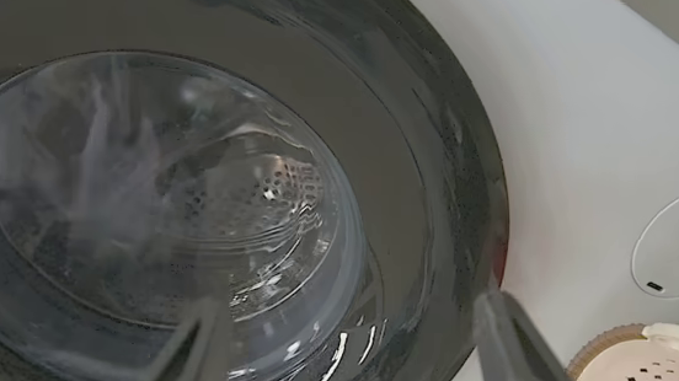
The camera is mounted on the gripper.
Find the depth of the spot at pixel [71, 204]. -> 448 millimetres.
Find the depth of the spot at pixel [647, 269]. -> 475 millimetres.
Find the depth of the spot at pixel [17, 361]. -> 463 millimetres.
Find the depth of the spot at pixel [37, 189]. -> 434 millimetres.
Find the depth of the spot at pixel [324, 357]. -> 499 millimetres.
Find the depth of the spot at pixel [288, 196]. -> 467 millimetres.
